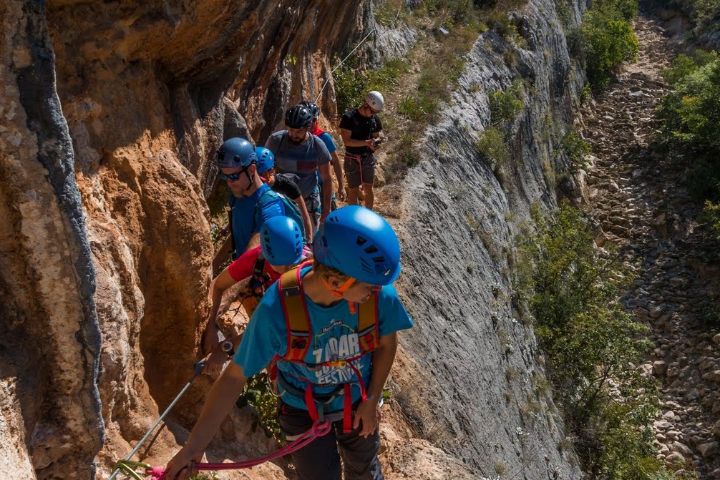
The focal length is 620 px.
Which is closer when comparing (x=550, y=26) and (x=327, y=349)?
(x=327, y=349)

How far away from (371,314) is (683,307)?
627 inches

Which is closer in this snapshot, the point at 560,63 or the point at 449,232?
the point at 449,232

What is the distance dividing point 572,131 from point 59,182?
22.4 meters

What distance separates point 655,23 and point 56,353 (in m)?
49.7

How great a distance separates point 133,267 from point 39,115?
4.97 ft

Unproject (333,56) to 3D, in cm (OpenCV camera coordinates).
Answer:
(-41, -314, 1103)

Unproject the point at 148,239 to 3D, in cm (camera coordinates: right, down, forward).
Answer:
(-159, 1, 488)

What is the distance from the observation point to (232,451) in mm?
4703

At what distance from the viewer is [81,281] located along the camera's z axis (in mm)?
3232

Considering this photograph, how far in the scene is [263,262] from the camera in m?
4.60

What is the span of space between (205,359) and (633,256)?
654 inches

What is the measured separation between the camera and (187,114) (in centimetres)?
570

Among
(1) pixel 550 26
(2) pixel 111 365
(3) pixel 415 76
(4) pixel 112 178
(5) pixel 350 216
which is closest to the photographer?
(5) pixel 350 216

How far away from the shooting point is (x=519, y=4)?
20.0m

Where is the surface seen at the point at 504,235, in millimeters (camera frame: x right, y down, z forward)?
(3094, -67, 12883)

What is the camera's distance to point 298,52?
8641mm

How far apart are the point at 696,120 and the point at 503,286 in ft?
48.6

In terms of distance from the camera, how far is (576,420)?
37.2ft

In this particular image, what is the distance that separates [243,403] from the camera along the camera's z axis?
5109 millimetres

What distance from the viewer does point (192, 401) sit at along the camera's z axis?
15.9 feet

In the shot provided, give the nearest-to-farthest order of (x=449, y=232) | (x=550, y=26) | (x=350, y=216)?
(x=350, y=216), (x=449, y=232), (x=550, y=26)

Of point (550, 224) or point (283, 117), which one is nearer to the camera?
point (283, 117)
